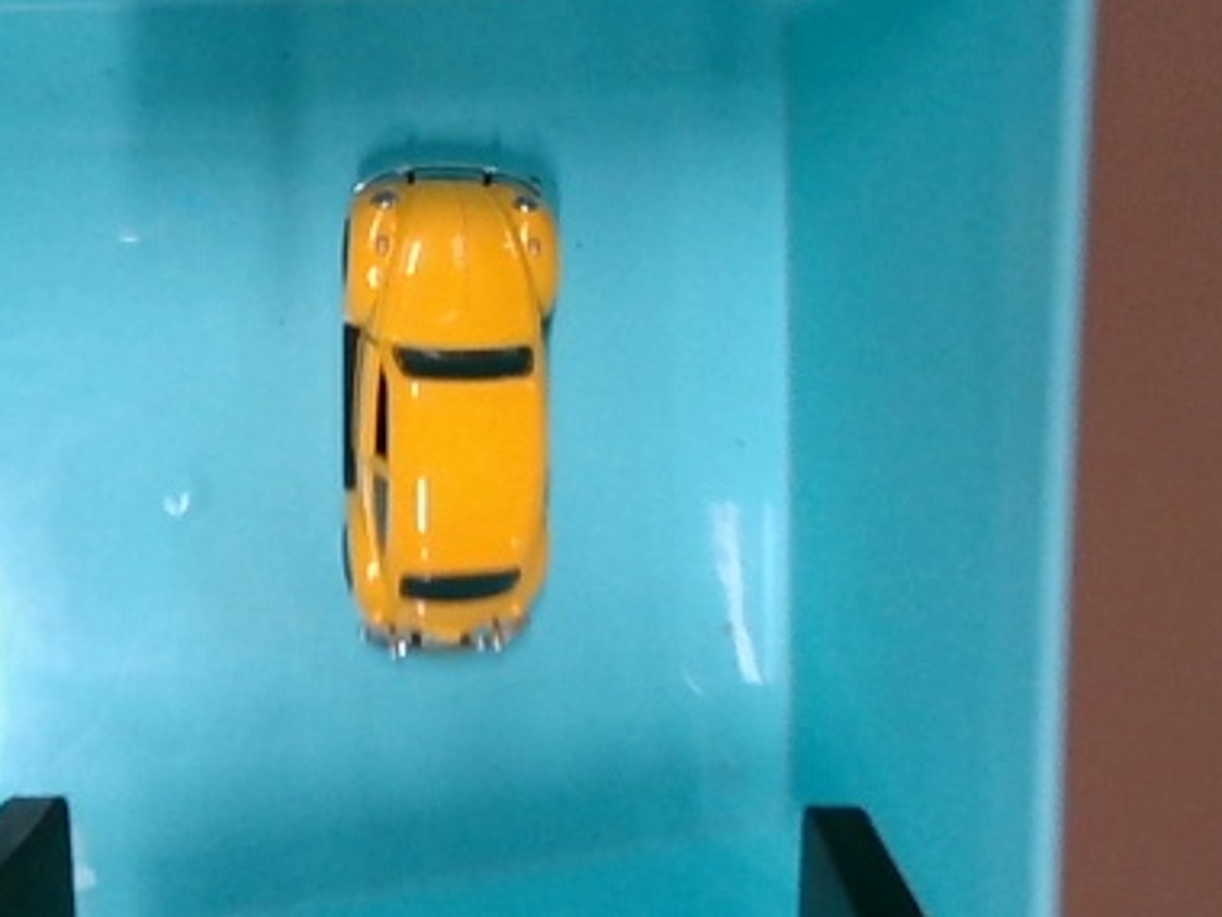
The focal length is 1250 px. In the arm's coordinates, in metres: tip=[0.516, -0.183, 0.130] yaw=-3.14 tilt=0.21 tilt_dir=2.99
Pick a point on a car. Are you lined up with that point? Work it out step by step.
Car: at (448, 255)
Where the gripper would land: (372, 577)
Offset right in the image ≈ 0.017 m
Offset up in the image ≈ 0.071 m
Image right, in the arm's axes = (cos(yaw), sin(yaw)) = (cos(-3.14), sin(-3.14)) = (-1.000, -0.002)
Image up, in the arm's axes = (-sin(yaw), cos(yaw)) = (0.002, -1.000)
Move = offset right × image right + offset up × image up = 0.017 × (-1.000, -0.002) + 0.071 × (0.002, -1.000) = (-0.017, -0.071) m
Target = tip + move = (0.516, -0.183) + (-0.017, -0.071) = (0.499, -0.254) m
Distance to move = √((-0.017)² + (-0.071)²) = 0.073 m
Lined up (within 0.02 m)? 0.073 ≥ 0.02, so no
